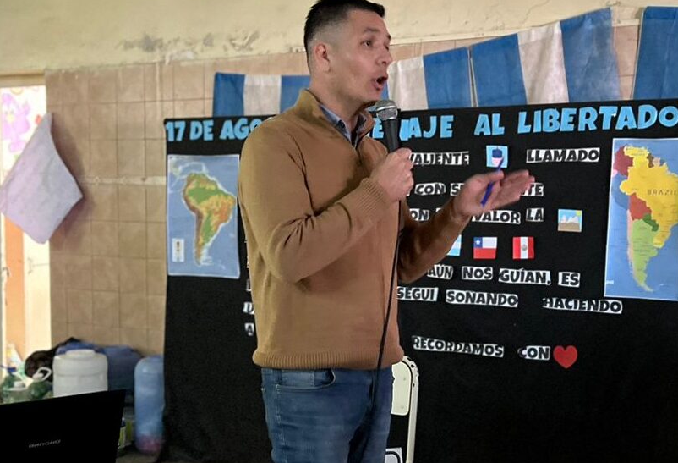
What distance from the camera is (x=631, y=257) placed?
317cm

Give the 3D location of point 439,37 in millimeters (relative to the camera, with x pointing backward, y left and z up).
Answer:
(-3740, -446, 860)

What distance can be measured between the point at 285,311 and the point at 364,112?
513mm

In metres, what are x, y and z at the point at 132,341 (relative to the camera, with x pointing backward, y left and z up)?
(-4.77, 1.12, -0.60)

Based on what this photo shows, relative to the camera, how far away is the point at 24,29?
513 centimetres

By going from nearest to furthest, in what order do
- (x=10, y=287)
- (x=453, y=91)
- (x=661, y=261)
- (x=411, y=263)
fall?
(x=411, y=263)
(x=661, y=261)
(x=453, y=91)
(x=10, y=287)

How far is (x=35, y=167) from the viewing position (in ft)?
16.2

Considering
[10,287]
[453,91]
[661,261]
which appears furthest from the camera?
[10,287]

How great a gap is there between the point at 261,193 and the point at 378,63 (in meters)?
0.41

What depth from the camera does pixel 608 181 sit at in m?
3.23

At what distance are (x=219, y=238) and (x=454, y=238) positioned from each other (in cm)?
229

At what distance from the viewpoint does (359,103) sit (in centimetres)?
197

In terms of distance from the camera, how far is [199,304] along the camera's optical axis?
4.30m

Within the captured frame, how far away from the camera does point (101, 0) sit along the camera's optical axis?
15.8 ft

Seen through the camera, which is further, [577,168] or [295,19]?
[295,19]

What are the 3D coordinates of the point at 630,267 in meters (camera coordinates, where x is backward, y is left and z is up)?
(-3.18, -1.12, -0.14)

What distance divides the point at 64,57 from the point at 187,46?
0.89 metres

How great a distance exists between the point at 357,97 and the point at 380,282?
0.43 metres

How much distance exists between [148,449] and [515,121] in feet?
8.18

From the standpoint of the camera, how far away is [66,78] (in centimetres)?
495

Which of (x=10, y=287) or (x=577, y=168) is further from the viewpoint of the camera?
(x=10, y=287)

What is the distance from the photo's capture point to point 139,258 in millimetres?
4724

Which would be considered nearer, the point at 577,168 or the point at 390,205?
the point at 390,205
